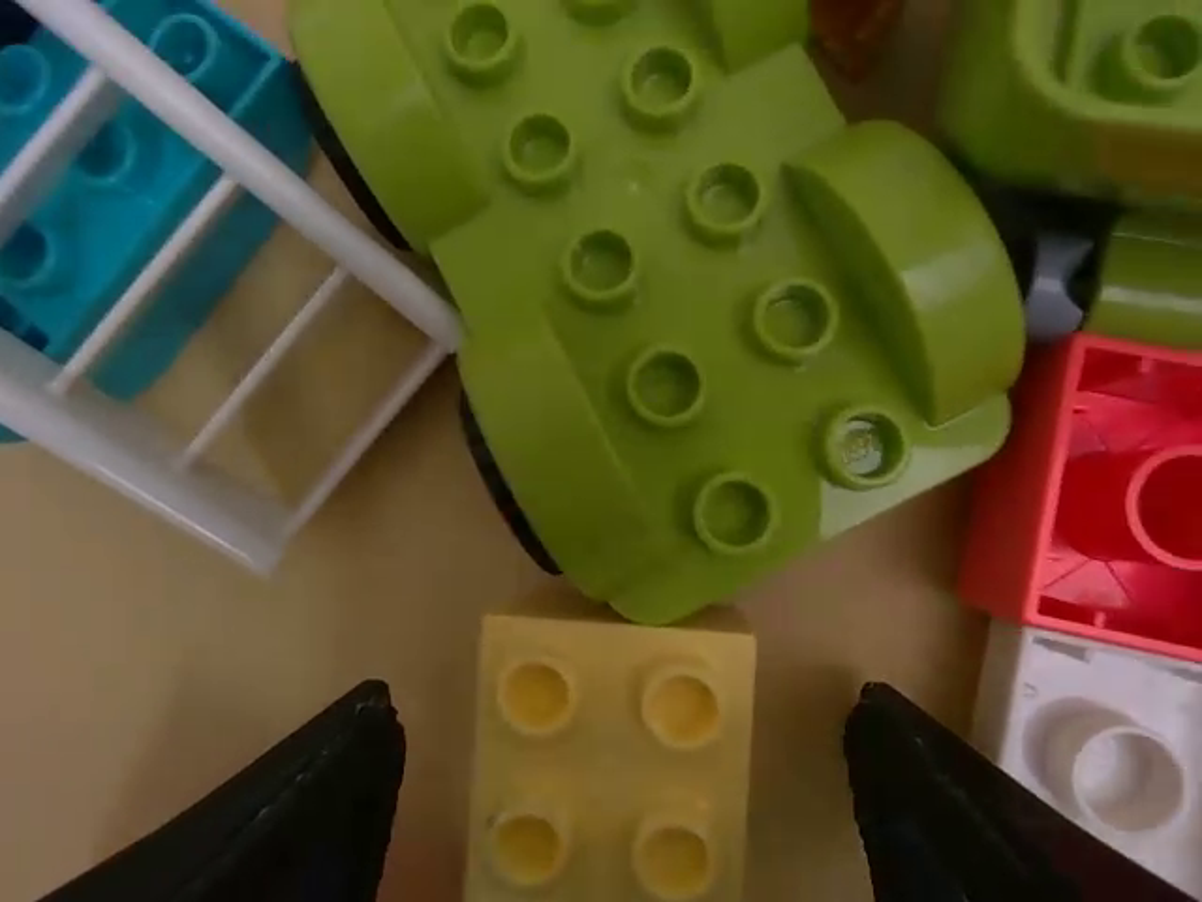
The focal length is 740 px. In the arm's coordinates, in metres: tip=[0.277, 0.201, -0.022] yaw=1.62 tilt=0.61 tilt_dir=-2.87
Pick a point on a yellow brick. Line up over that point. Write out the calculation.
Yellow brick: pixel (615, 750)
Spot straight below the gripper: (620, 724)
Error right in the image ~ 0.001 m
Error up in the image ~ -0.002 m
Image right, in the arm's axes = (cos(yaw), sin(yaw)) = (cos(1.62), sin(1.62)) = (-0.049, 0.999)
Image up, in the arm's axes = (-sin(yaw), cos(yaw)) = (-0.999, -0.049)
Move = error right * image right + error up * image up = 0.001 * (-0.049, 0.999) + (-0.002) * (-0.999, -0.049) = (0.002, 0.001) m
Target = tip + move = (0.277, 0.201) + (0.002, 0.001) = (0.279, 0.202) m
Distance to move = sqrt(0.002**2 + 0.001**2) = 0.002 m
Lined up before the move (within 0.02 m)? 0.002 < 0.02, so yes
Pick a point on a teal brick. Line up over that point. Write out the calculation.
Teal brick: pixel (243, 94)
Spot straight below the gripper: (620, 724)
Error right in the image ~ -0.048 m
Error up in the image ~ 0.083 m
Image right, in the arm's axes = (cos(yaw), sin(yaw)) = (cos(1.62), sin(1.62)) = (-0.049, 0.999)
Image up, in the arm's axes = (-sin(yaw), cos(yaw)) = (-0.999, -0.049)
Move = error right * image right + error up * image up = -0.048 * (-0.049, 0.999) + 0.083 * (-0.999, -0.049) = (-0.081, -0.052) m
Target = tip + move = (0.277, 0.201) + (-0.081, -0.052) = (0.196, 0.149) m
Distance to move = sqrt((-0.081)**2 + (-0.052)**2) = 0.096 m
Lined up before the move (within 0.02 m)? 0.096 >= 0.02, so no
